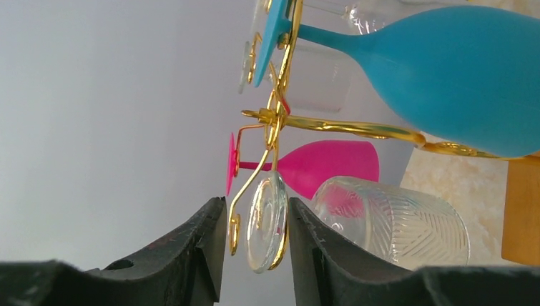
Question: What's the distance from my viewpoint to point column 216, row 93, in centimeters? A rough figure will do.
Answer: 56 cm

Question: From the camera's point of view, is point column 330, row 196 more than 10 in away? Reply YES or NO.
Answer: NO

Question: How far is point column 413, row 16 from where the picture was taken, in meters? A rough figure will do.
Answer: 0.18 m

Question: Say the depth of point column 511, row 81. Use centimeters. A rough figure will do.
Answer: 16 cm

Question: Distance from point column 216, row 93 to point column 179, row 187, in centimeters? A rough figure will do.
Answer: 20 cm

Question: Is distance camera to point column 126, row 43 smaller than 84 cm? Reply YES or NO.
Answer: YES

